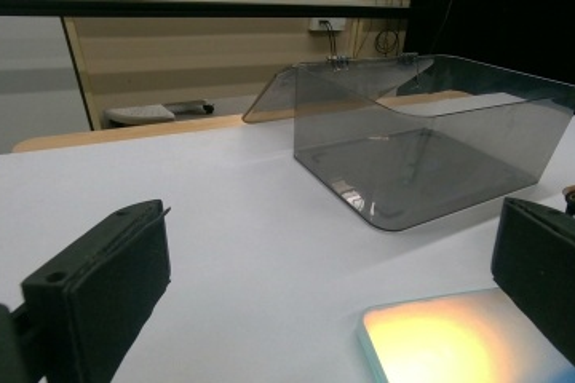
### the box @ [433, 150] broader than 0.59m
no

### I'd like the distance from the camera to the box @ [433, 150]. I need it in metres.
about 0.243m

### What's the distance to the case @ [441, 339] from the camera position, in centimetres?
about 18.9cm

